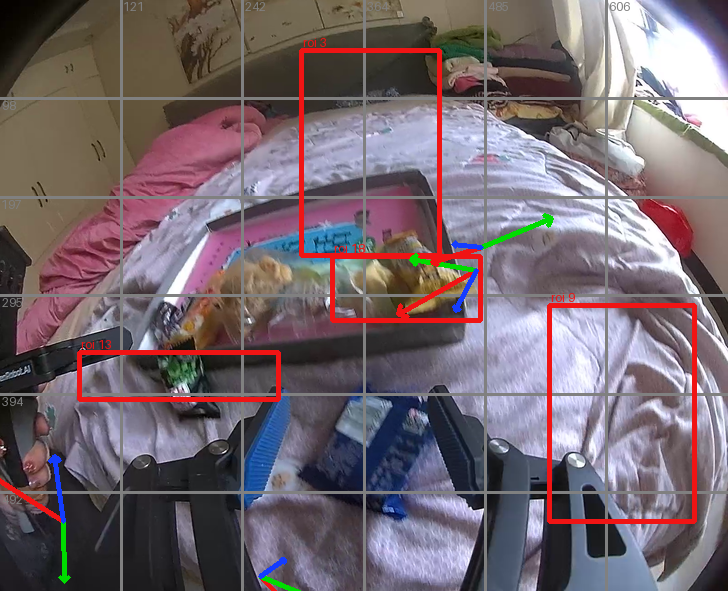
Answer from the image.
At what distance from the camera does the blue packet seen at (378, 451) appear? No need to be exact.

0.12 metres

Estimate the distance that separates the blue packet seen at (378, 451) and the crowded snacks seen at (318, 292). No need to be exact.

0.10 metres

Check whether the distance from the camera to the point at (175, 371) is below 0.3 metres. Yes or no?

Yes

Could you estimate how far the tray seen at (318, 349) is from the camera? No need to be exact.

0.17 metres

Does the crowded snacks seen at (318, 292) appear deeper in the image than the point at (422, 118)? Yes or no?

No

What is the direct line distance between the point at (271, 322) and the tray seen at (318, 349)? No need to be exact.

0.04 metres

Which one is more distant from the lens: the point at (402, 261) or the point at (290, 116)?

The point at (290, 116)

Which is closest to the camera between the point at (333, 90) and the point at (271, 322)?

The point at (271, 322)

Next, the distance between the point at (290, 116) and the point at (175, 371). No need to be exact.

2.05 metres

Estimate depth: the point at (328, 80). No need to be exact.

1.50 metres

